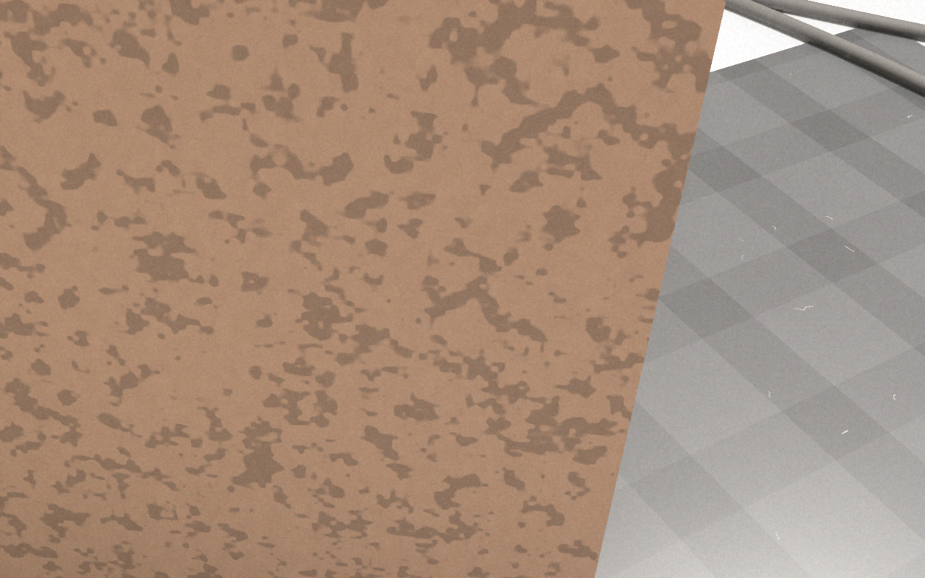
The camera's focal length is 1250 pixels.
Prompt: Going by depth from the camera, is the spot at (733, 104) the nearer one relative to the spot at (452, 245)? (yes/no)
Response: no

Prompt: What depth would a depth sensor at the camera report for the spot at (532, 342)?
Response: approximately 16.0 cm

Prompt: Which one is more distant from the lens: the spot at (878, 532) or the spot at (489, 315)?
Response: the spot at (878, 532)

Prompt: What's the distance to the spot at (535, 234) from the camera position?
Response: approximately 14.9 cm

